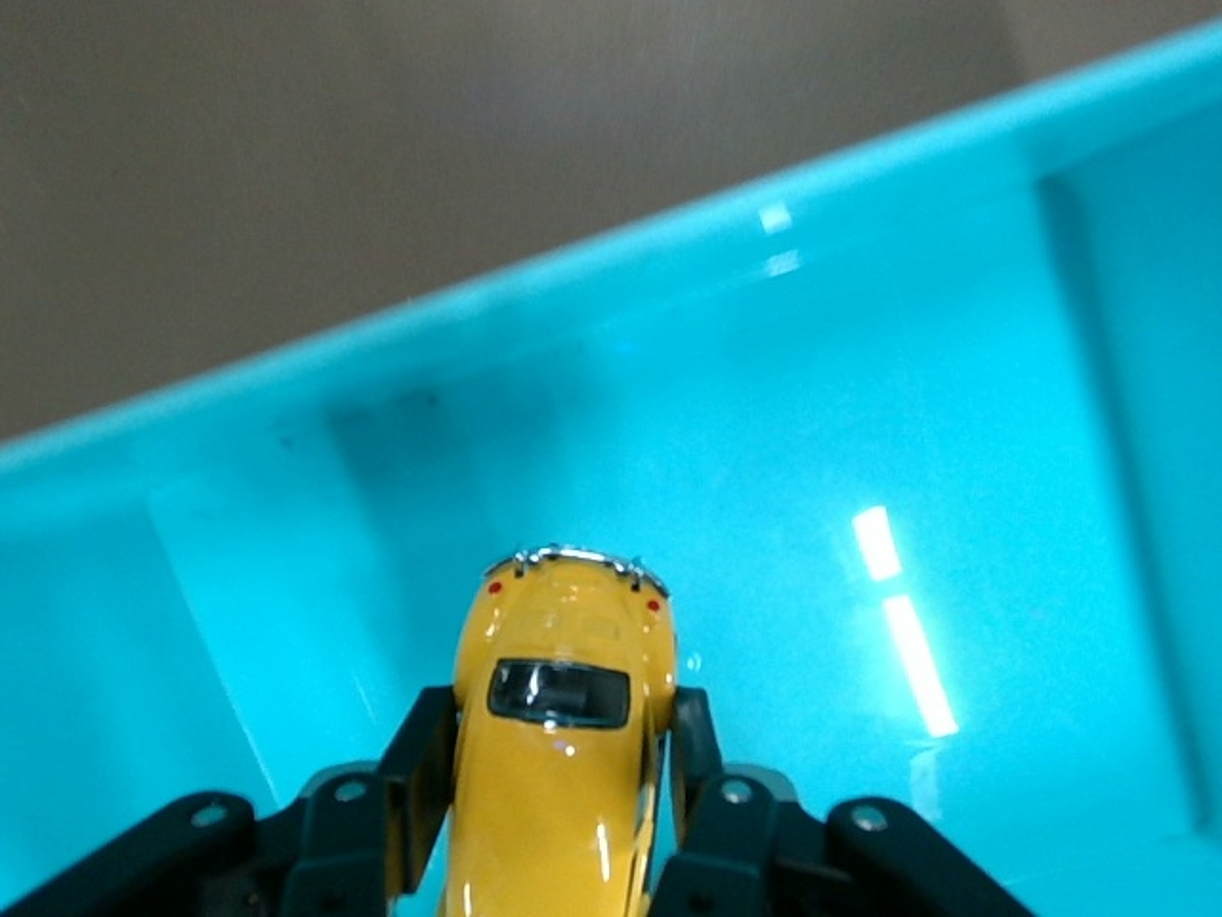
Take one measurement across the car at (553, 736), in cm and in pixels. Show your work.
Actual span ~ 3.9 cm
Endpoints: (458, 731), (658, 743)
Apparent span = sqrt((658 - 458)**2 + (743 - 731)**2) = 200 px
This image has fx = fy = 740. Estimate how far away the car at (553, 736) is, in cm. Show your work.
Distance from the camera = focal length * actual span / apparent span = 740 * 3.9 / 200 = 14.4 cm
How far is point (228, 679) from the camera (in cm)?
23.8
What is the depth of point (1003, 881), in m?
0.239
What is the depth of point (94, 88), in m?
0.211
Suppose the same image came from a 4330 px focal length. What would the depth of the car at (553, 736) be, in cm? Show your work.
Distance from the camera = focal length * actual span / apparent span = 4330 * 3.9 / 200 = 84.4 cm
